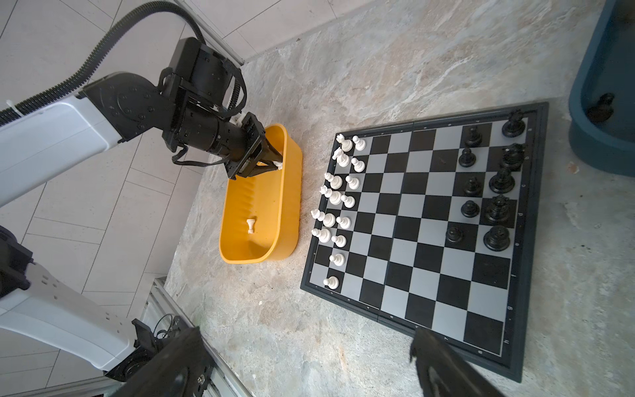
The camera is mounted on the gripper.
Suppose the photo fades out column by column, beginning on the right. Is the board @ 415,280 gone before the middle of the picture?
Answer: Yes.
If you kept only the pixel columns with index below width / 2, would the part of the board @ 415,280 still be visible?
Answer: No.
